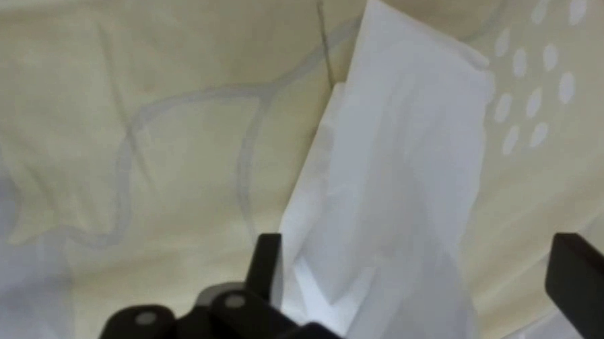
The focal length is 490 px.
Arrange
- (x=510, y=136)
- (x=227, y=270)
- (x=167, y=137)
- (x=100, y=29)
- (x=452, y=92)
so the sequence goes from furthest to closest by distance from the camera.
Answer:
(x=510, y=136) → (x=452, y=92) → (x=227, y=270) → (x=167, y=137) → (x=100, y=29)

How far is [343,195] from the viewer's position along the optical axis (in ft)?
0.695

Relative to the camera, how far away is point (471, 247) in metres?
0.281

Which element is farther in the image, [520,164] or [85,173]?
[520,164]

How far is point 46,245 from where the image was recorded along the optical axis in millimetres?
166

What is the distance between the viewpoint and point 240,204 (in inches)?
7.79

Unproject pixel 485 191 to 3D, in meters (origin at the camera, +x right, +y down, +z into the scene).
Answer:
(0.102, 0.012, 0.272)

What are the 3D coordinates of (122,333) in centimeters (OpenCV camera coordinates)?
(-3.7, 3.4, 10.1)

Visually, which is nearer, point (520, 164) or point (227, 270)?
point (227, 270)

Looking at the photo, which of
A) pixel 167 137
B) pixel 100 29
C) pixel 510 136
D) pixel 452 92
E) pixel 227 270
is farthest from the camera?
pixel 510 136

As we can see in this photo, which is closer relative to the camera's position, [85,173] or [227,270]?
[85,173]

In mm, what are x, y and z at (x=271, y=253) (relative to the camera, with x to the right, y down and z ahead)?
(-9, 24, 139)

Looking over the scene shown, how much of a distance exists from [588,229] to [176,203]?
0.294m

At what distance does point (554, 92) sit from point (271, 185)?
17.8cm

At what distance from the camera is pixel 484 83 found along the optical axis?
0.234m

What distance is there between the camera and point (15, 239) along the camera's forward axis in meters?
0.161

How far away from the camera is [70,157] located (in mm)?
162

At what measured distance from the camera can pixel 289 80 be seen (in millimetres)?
193

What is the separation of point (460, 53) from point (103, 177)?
0.521 feet

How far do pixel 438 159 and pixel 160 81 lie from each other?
0.127m

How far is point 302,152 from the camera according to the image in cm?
20.5

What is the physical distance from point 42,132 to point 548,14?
23.7 cm

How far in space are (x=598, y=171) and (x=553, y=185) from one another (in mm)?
48
